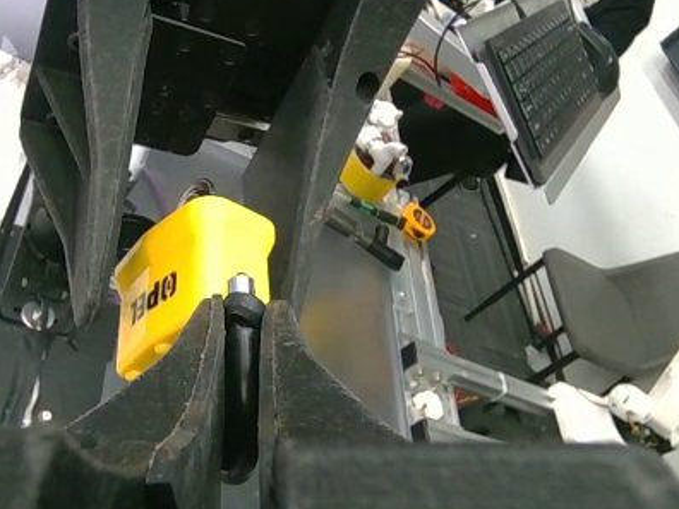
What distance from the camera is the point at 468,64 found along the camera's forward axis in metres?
0.83

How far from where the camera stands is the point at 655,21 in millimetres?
2660

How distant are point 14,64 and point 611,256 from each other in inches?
88.49

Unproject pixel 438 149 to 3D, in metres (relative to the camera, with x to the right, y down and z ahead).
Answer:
(0.250, -0.270, 1.749)

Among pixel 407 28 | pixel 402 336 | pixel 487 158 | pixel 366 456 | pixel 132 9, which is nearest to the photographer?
pixel 366 456

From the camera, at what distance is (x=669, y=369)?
0.91 meters

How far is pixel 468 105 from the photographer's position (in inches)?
57.60

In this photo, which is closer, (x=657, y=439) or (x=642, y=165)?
(x=657, y=439)

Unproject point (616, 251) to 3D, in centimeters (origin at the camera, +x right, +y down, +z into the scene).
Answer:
(99.4, -1.5, 252.1)

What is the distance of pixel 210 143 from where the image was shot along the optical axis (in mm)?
905

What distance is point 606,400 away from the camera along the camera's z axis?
95.4cm

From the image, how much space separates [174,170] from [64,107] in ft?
2.20

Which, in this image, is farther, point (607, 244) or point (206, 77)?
point (607, 244)

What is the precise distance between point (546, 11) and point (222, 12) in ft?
2.28

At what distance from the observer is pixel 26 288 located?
0.61 m

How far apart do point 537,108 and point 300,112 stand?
51.5cm

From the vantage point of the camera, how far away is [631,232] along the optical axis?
249.0 cm

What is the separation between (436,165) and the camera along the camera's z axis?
181.9cm

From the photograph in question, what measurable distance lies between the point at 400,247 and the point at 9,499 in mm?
993

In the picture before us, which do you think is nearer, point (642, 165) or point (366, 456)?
point (366, 456)

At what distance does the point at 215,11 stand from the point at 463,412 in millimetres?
805

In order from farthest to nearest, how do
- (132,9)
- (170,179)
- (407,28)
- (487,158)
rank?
1. (487,158)
2. (170,179)
3. (407,28)
4. (132,9)

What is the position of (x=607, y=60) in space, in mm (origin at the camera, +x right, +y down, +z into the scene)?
(353, -257, 911)
